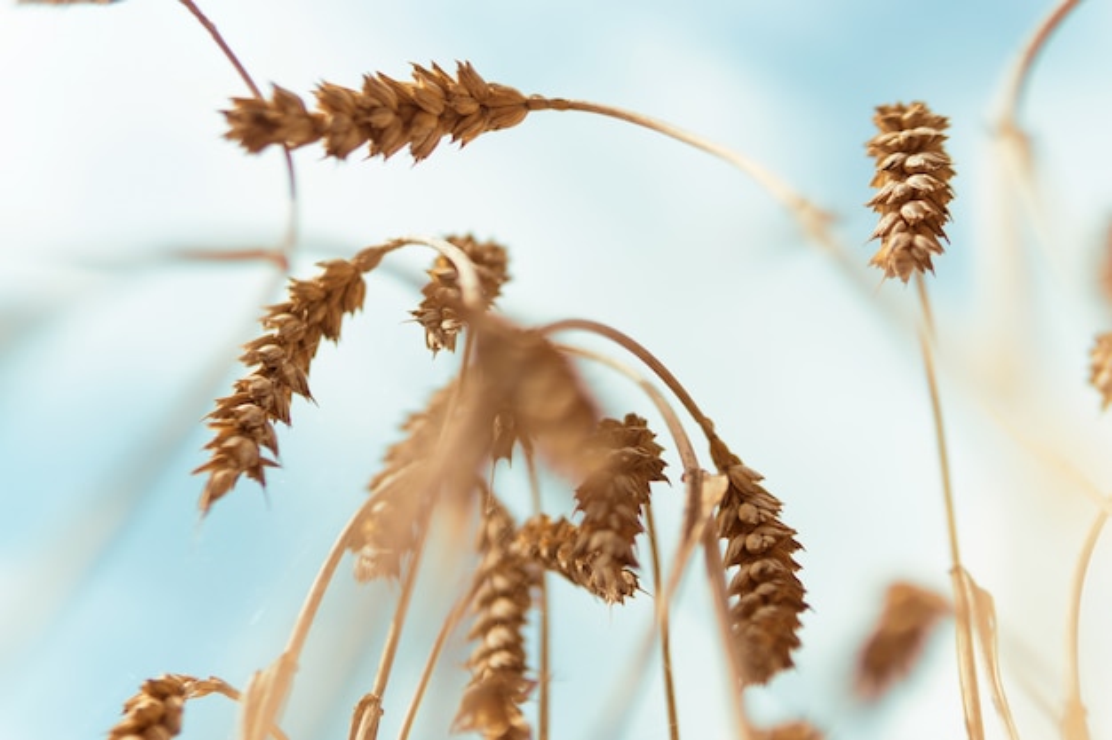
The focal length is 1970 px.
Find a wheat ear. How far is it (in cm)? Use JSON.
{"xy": [293, 361], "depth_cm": 53.8}
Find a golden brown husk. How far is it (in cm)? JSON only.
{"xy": [381, 112], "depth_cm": 49.9}
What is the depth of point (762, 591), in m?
0.479
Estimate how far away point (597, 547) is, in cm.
47.3
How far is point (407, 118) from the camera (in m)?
0.513
